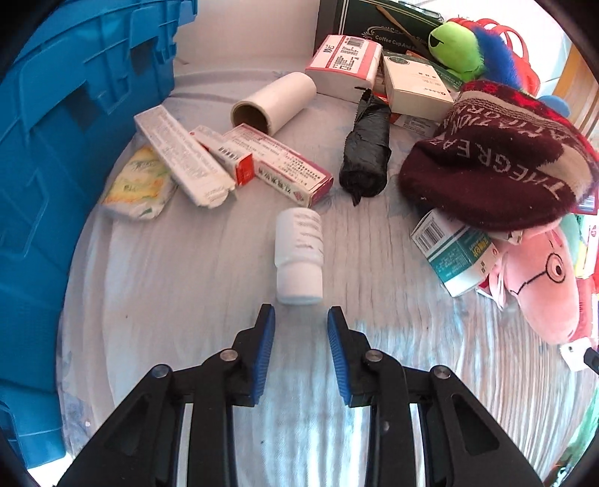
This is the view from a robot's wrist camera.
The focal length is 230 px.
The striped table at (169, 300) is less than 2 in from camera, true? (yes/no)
no

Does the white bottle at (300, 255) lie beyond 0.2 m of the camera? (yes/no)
no

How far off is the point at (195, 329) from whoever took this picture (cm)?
11.6 cm

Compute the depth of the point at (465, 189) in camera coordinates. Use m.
0.108 m

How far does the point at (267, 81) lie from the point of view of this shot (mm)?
266 mm

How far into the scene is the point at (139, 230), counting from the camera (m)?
0.139 m

